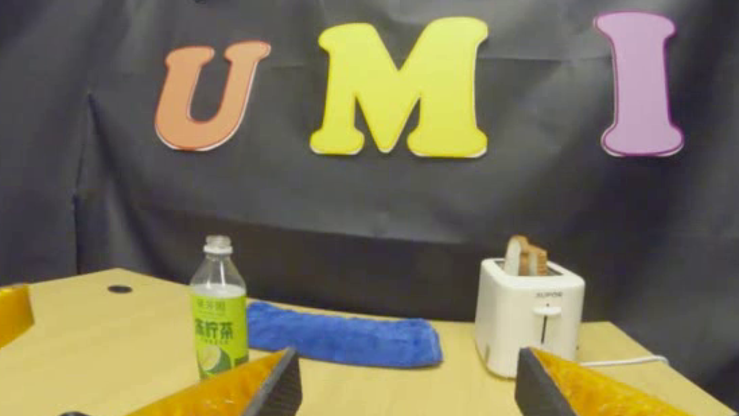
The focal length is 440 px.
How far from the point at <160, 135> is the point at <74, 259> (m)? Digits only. 0.500
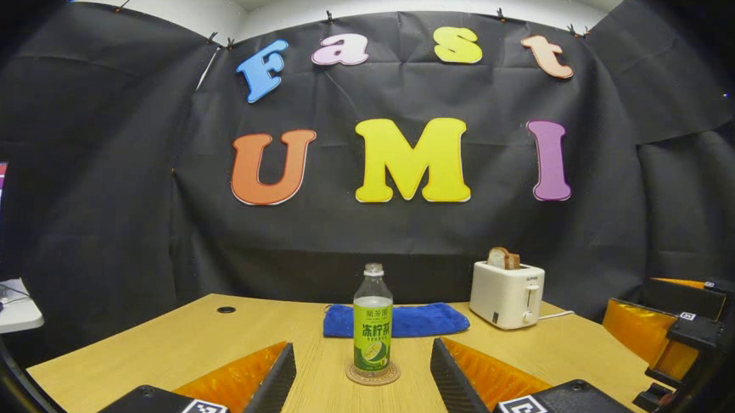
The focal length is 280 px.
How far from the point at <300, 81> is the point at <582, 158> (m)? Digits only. 1.058
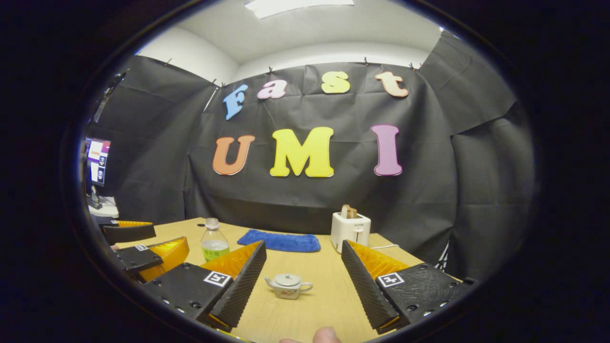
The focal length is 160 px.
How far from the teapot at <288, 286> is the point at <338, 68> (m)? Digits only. 1.439
